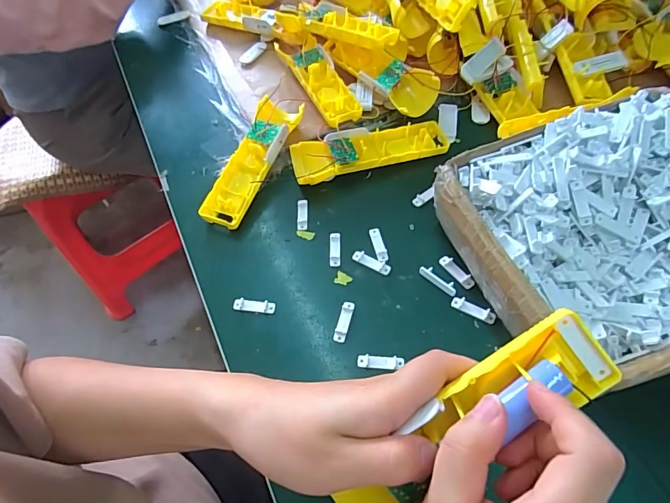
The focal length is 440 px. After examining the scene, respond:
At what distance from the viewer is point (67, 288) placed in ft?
4.544

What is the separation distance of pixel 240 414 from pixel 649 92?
0.426 metres

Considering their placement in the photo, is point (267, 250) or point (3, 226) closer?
point (267, 250)

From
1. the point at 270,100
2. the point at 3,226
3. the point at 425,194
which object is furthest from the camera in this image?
the point at 3,226

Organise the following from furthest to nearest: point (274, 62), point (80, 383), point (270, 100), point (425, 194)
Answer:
point (274, 62) > point (270, 100) > point (425, 194) > point (80, 383)

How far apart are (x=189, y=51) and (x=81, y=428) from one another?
0.524m

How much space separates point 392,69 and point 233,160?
20.8 cm

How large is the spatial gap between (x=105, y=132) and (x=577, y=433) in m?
0.894

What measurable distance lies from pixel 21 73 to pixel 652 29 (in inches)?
37.26

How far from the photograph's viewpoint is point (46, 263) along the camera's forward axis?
138.2 cm

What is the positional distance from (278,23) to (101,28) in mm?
265

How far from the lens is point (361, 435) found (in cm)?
20.1

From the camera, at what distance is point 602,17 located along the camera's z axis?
49.2cm

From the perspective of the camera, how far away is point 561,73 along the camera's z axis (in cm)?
49.8

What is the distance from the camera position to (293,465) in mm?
203

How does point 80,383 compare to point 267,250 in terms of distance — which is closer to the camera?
point 80,383

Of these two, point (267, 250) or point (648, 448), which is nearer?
point (648, 448)

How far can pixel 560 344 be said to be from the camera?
216mm

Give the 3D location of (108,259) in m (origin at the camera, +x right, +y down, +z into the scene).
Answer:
(-0.565, 0.020, 1.087)

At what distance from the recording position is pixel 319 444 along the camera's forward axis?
0.653 feet

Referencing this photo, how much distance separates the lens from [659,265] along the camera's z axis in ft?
1.121

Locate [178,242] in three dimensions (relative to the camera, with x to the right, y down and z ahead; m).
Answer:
(-0.413, -0.023, 1.152)

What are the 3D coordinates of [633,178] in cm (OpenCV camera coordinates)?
(24.3, -6.0, 35.5)
